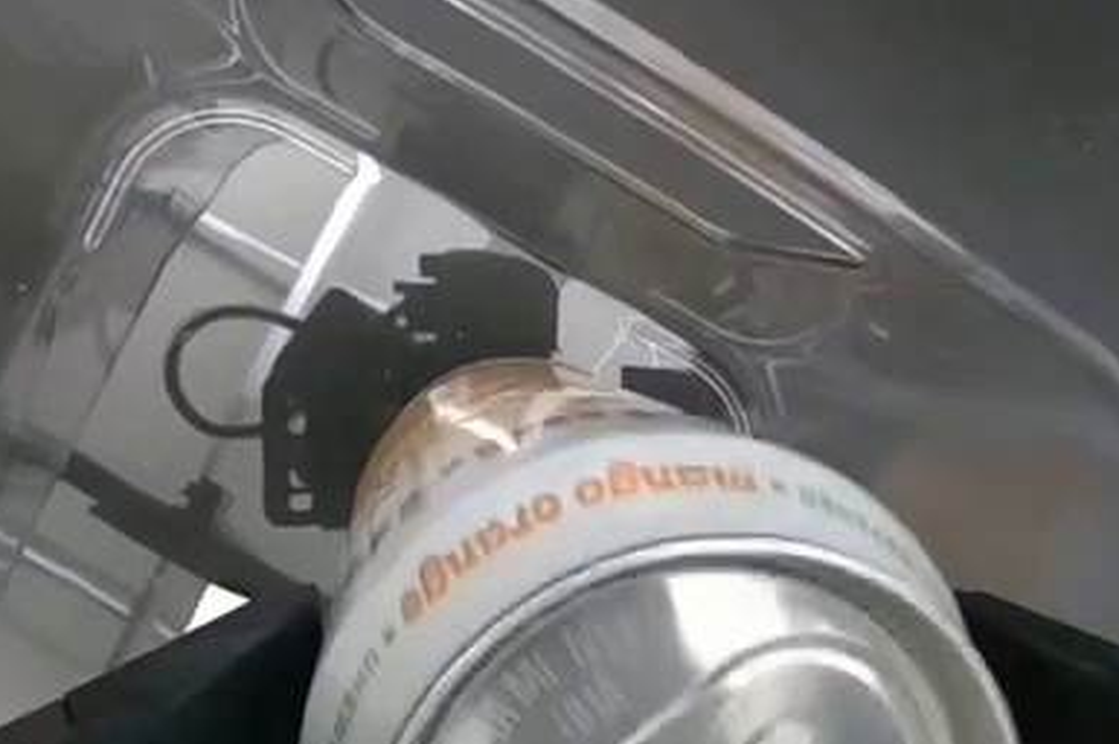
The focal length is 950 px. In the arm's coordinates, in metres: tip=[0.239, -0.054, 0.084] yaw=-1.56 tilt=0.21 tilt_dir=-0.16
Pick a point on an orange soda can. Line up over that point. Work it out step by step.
Orange soda can: pixel (632, 658)
Going straight down, the gripper lands at: (641, 617)
Gap right in the image ~ -0.006 m
Gap up in the image ~ 0.009 m (as if seen from straight overhead; perspective puts the point's pixel below the landing spot)
Image right, in the arm's axes = (cos(yaw), sin(yaw)) = (cos(-1.56), sin(-1.56)) = (0.011, -1.000)
Image up, in the arm's axes = (-sin(yaw), cos(yaw)) = (1.000, 0.011)
Move = gap right * image right + gap up * image up = -0.006 * (0.011, -1.000) + 0.009 * (1.000, 0.011) = (0.009, 0.006) m
Target = tip + move = (0.239, -0.054) + (0.009, 0.006) = (0.248, -0.048) m
Length of the move = sqrt(0.009**2 + 0.006**2) = 0.011 m
Already lined up (within 0.02 m)? 0.011 < 0.02, so yes
